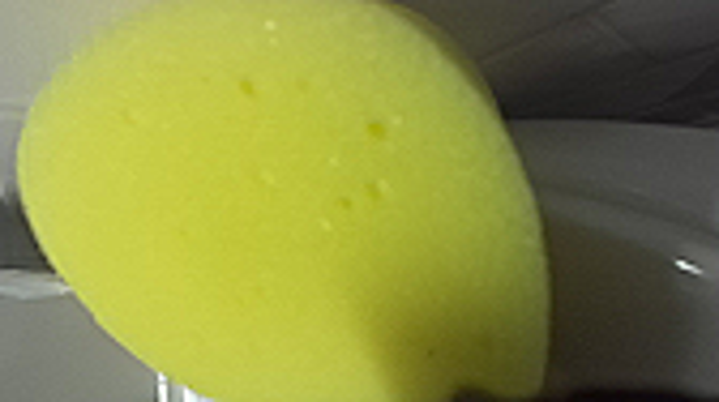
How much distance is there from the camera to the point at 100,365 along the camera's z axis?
1.104 ft

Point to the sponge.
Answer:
[280,203]

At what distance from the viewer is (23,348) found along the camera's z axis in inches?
12.41

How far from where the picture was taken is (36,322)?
32.2 cm
